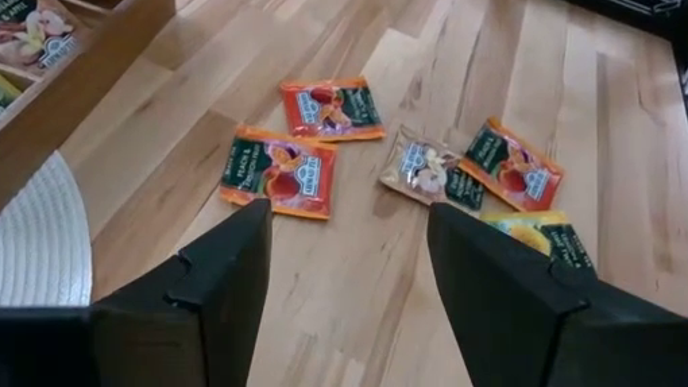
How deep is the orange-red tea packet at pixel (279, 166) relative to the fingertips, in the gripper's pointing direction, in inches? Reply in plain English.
Depth-wise, along the approach, the orange-red tea packet at pixel (279, 166) lies in front of the fingers by 7.5 inches.
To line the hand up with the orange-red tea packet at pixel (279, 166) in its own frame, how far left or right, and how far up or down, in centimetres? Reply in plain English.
To center the orange-red tea packet at pixel (279, 166) on the tool axis, the gripper moves 3.9 centimetres to the left and 6.2 centimetres down.
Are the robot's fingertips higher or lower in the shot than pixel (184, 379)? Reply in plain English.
The robot's fingertips are higher in the shot.
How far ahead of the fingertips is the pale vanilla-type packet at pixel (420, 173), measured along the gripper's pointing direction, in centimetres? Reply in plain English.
The pale vanilla-type packet at pixel (420, 173) lies ahead of the gripper tips, along the gripper axis, by 20.4 centimetres.
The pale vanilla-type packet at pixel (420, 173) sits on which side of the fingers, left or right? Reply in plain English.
To reach the pale vanilla-type packet at pixel (420, 173), the hand has to go right.
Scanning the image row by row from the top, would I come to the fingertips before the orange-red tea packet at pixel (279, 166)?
No.
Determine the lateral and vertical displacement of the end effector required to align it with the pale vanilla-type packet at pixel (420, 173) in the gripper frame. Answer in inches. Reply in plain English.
Aligning the claw with the pale vanilla-type packet at pixel (420, 173) in gripper coordinates takes 2.5 inches to the right and 2.9 inches down.
